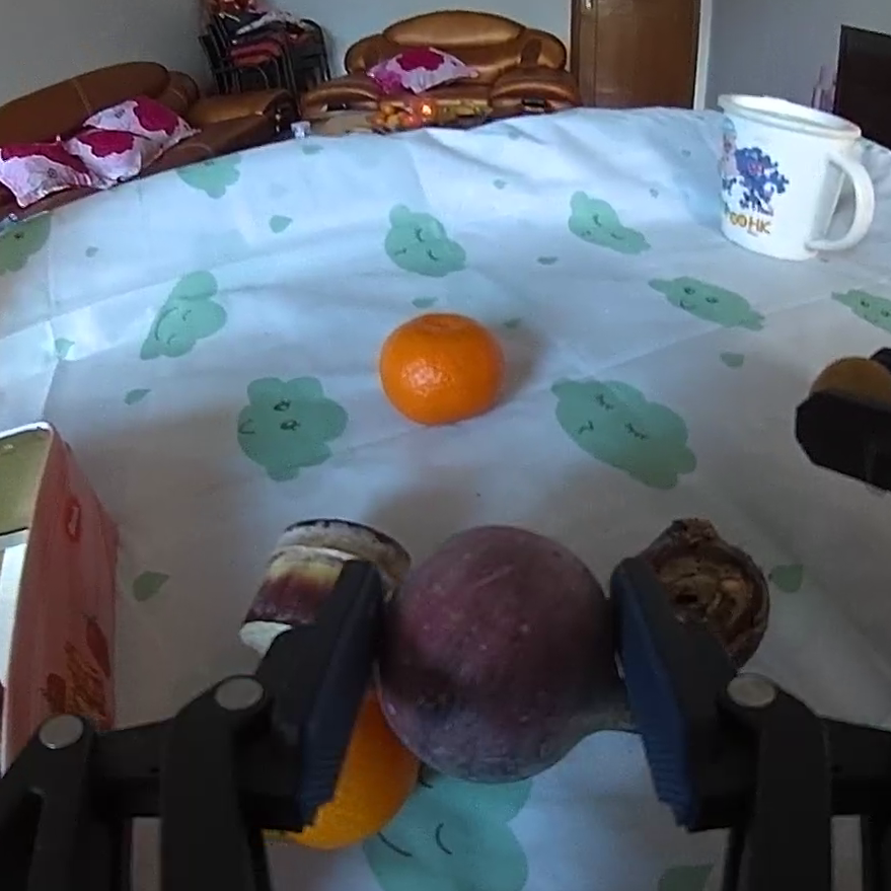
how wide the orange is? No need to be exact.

0.05 m

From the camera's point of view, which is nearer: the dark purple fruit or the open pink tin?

the dark purple fruit

